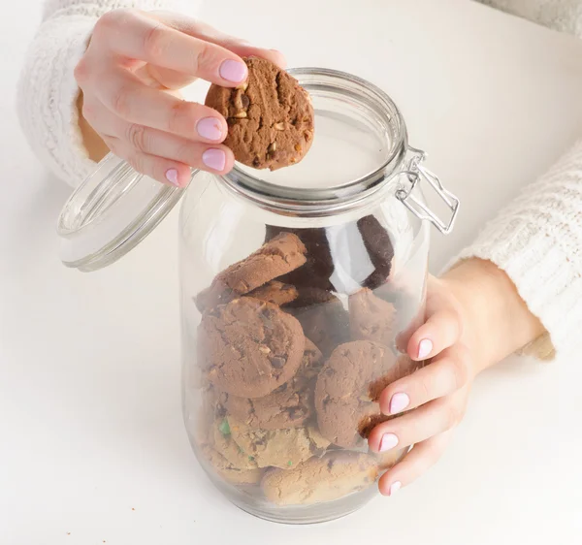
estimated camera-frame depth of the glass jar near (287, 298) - 0.538 m
